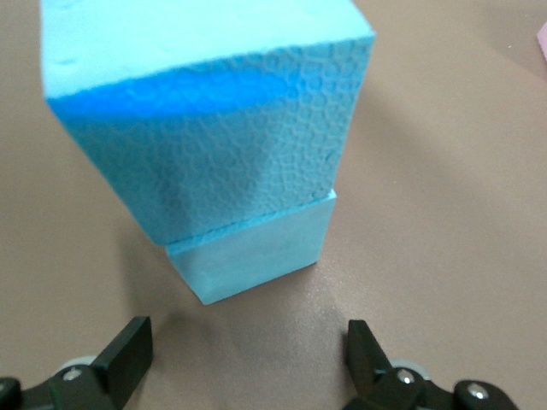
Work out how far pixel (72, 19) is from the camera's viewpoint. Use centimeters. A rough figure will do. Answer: 6
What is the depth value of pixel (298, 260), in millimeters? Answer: 156
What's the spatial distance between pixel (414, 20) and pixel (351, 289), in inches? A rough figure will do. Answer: 9
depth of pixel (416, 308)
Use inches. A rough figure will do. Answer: 6
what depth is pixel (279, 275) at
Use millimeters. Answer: 163
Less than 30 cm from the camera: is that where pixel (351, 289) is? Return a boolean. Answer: true
